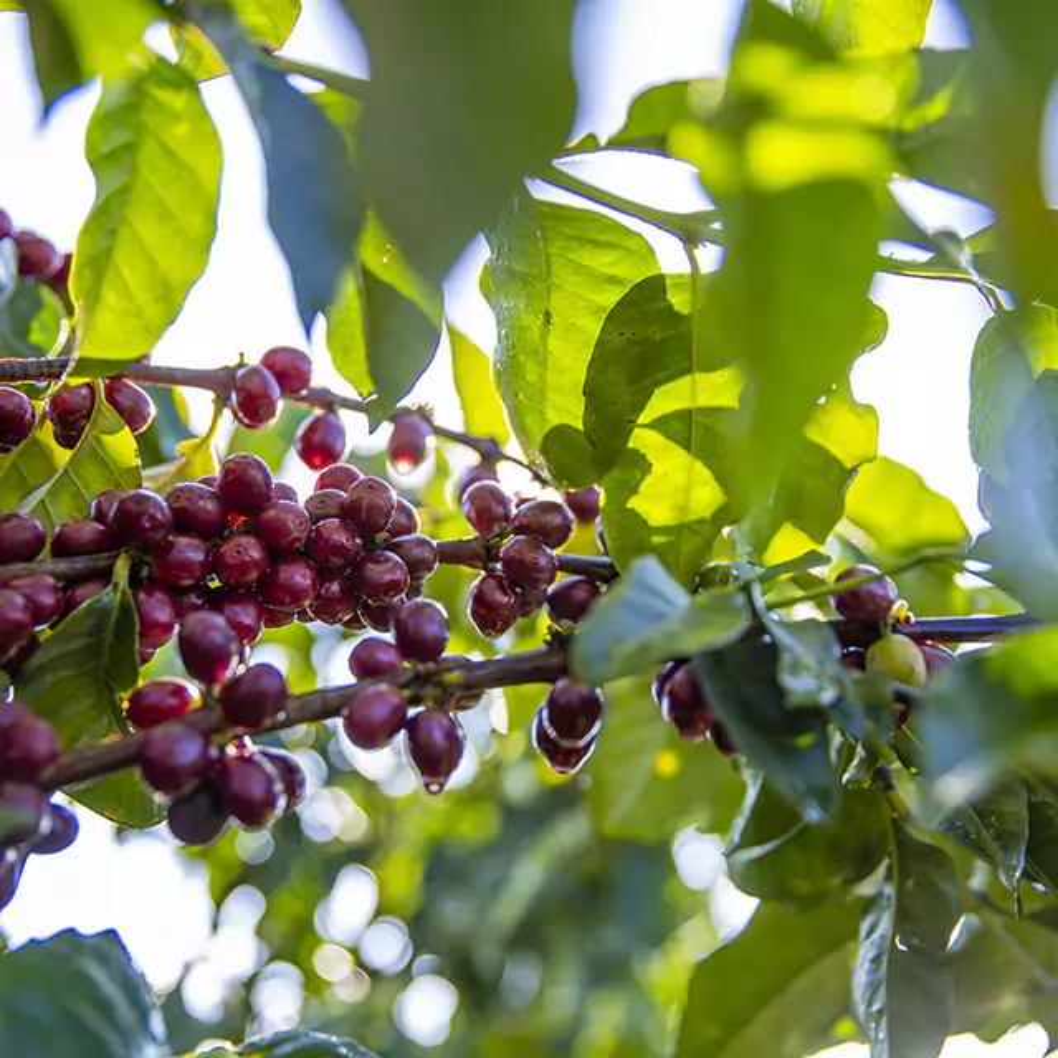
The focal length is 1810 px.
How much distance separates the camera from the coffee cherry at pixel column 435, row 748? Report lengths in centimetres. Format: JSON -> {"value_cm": 36.7}
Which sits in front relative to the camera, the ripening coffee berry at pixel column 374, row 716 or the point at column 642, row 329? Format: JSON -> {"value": "ripening coffee berry at pixel column 374, row 716"}
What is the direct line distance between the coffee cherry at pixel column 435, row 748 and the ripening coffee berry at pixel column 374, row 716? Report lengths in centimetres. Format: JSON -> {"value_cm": 1.7}
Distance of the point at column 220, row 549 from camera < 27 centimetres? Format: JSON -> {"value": false}
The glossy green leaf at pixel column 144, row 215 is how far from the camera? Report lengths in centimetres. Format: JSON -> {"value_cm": 40.0}
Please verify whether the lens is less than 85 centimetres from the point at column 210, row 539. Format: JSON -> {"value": true}
